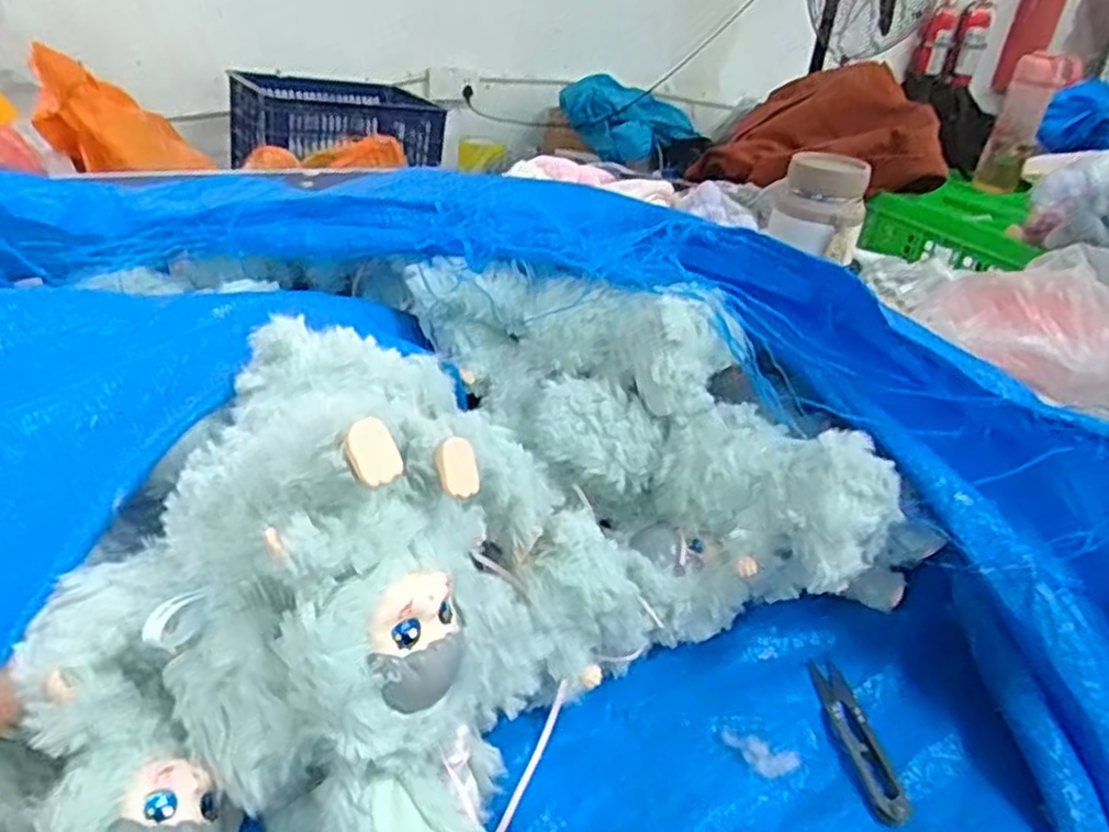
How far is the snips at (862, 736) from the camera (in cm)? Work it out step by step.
Opposite edges: (816, 663), (898, 825)
True size ≈ 10.3 cm
Apparent size = √((898 - 816)² + (825 - 663)²) = 182 px
Focal length ≈ 790 px
Distance = focal length · true size / apparent size = 790 · 10.3 / 182 = 44.7 cm
